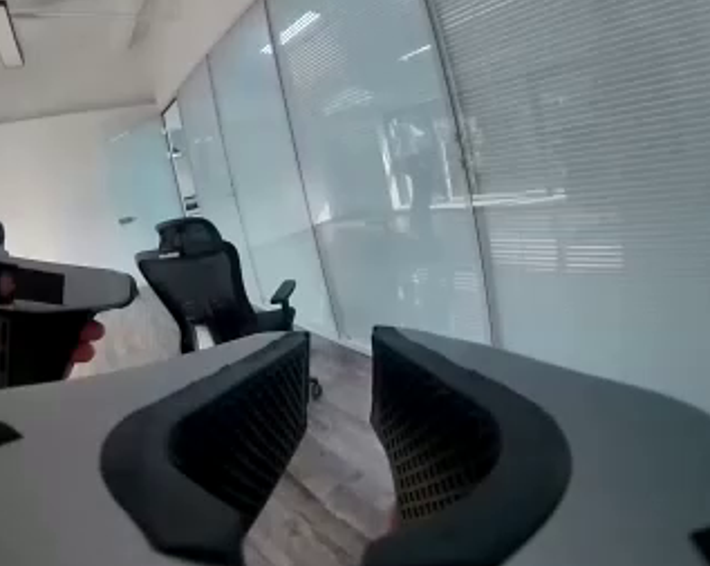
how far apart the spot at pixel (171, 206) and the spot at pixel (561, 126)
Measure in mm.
roughly 4608 mm
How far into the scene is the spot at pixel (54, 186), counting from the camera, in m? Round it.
roughly 3.28 m
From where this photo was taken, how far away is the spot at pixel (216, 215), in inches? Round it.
roughly 135 in
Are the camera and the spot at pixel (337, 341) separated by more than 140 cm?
yep
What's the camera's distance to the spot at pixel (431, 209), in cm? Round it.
roughly 147 cm
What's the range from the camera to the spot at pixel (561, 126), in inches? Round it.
roughly 37 in
